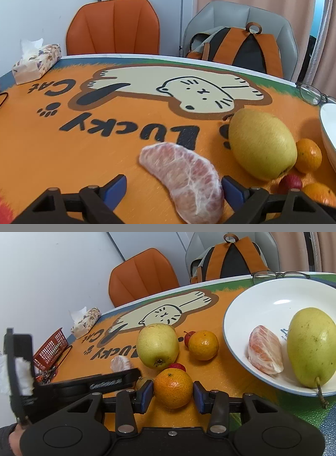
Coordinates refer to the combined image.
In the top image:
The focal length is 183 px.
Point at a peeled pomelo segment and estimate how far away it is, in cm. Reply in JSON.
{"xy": [188, 182], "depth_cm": 13.9}
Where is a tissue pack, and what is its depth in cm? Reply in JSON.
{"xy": [37, 62], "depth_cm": 30.6}
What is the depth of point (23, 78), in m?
0.313
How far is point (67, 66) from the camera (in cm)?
37.9
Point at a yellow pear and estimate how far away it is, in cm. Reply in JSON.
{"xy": [262, 143], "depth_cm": 13.9}
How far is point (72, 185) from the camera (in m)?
0.154
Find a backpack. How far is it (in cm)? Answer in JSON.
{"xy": [242, 47], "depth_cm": 56.3}
